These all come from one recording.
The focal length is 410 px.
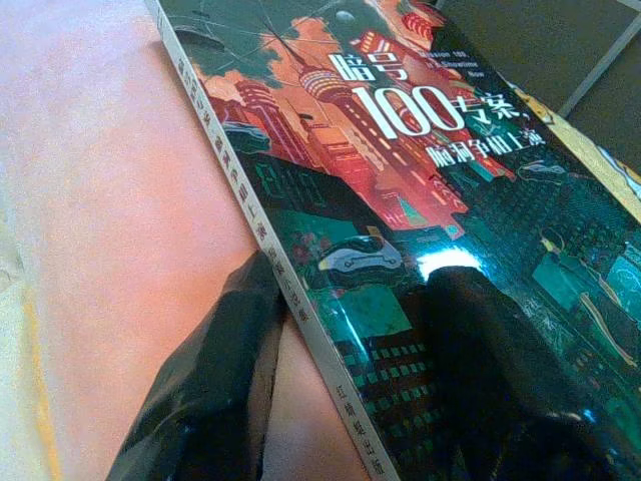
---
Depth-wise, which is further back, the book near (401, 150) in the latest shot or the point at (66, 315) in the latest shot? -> book near (401, 150) in the latest shot
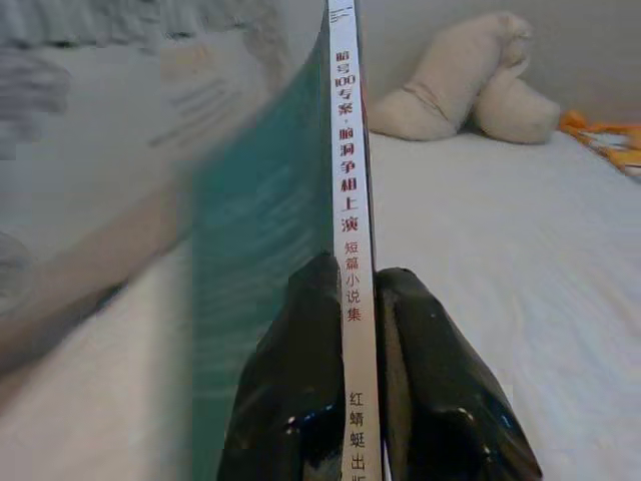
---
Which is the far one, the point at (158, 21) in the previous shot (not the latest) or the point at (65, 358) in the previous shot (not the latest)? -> point at (158, 21) in the previous shot (not the latest)
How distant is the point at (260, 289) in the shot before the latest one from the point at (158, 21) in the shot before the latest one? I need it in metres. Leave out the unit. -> 0.103
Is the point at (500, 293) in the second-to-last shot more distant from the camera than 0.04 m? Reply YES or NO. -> YES
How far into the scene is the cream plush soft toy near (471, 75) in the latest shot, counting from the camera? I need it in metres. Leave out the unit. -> 0.965
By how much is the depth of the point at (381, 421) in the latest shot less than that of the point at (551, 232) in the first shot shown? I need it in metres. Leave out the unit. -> 0.055
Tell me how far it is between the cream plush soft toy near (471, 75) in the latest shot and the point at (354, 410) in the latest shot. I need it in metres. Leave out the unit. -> 1.044
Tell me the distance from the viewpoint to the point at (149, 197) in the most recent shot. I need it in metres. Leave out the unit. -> 0.534
